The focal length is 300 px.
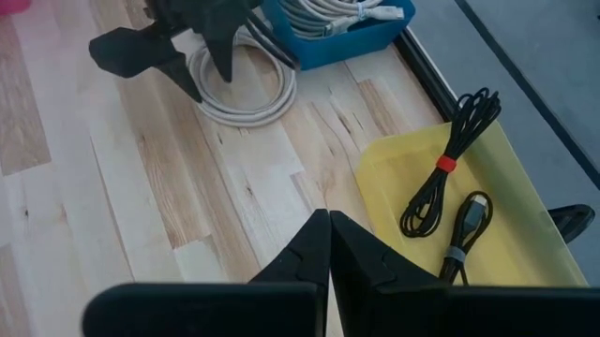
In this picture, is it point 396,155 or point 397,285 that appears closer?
point 397,285

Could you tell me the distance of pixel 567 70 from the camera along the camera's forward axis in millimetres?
1832

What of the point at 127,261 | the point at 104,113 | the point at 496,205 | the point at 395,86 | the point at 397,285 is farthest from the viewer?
the point at 395,86

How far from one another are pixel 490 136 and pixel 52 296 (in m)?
0.528

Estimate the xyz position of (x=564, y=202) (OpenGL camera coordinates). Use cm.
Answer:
(130.7, -15.7, -148.7)

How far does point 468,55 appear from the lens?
1.755 metres

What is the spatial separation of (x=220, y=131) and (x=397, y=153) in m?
0.233

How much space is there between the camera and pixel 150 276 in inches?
12.50

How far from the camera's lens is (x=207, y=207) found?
1.151ft

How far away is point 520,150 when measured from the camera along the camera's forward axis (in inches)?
61.36

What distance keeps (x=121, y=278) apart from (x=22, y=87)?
0.265 m

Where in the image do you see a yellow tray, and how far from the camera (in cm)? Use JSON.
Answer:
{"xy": [394, 168], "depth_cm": 40.3}

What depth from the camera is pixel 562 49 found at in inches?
74.63

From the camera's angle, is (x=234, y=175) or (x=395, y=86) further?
(x=395, y=86)

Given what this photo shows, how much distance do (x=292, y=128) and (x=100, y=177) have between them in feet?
0.769

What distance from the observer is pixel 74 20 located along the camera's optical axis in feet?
1.335

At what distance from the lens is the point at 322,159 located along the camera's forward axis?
0.395 metres

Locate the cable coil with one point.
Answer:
(246,86)

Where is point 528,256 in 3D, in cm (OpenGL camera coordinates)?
(28.9, -10.8, -38.2)
